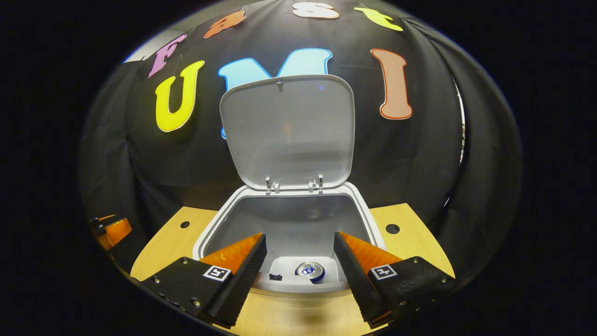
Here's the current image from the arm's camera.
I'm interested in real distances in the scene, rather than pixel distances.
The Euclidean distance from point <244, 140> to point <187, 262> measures 18.6cm.
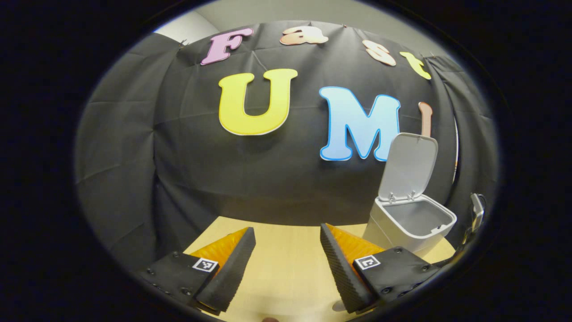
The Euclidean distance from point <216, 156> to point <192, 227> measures 56.8cm.
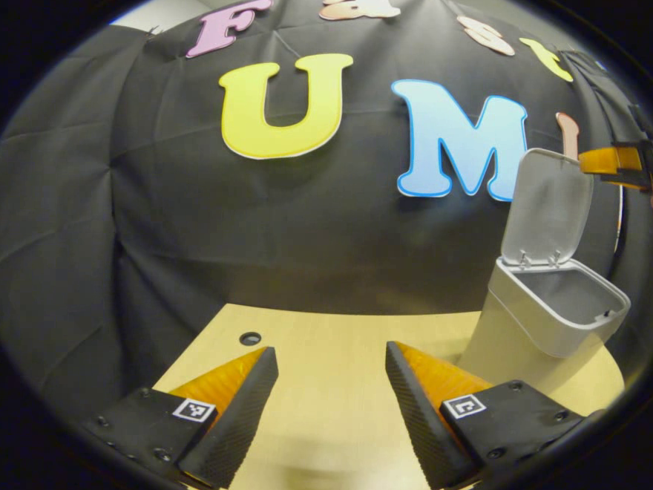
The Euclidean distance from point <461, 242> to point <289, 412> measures 57.6cm.
